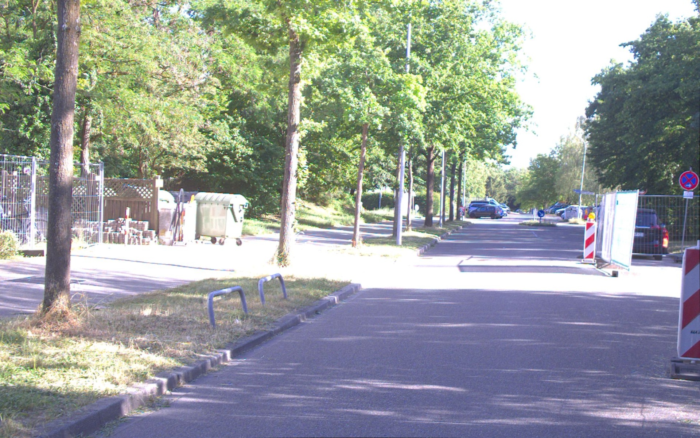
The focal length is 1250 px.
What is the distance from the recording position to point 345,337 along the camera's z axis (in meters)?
14.5

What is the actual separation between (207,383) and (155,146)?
1307 inches

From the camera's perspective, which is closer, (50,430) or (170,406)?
(50,430)

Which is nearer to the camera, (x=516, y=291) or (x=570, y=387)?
(x=570, y=387)

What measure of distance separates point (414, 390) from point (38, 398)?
319 centimetres

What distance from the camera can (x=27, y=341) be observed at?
37.1 ft

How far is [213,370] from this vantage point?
11256mm

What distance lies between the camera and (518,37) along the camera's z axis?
68.4 m

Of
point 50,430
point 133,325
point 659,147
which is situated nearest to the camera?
point 50,430

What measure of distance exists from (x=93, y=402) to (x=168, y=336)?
3854 millimetres

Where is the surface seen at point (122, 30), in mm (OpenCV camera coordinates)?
(-6246, -5068, 34664)

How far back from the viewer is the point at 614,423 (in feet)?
29.7

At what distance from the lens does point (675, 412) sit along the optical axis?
9.43 meters

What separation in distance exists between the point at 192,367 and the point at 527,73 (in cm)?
6114

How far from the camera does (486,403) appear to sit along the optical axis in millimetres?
9743

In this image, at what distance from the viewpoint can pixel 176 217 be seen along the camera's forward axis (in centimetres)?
3305

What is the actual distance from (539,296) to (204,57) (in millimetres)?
22080

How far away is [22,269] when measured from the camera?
2059 centimetres

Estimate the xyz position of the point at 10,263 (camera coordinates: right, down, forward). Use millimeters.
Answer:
(-5878, 848, 21801)

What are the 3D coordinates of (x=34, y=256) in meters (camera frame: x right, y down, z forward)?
(-6.21, 0.83, 24.78)

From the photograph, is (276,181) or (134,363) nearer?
(134,363)

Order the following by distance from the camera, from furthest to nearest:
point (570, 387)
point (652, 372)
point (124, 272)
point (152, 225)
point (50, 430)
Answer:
point (152, 225), point (124, 272), point (652, 372), point (570, 387), point (50, 430)

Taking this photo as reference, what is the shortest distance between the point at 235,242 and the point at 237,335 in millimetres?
22167
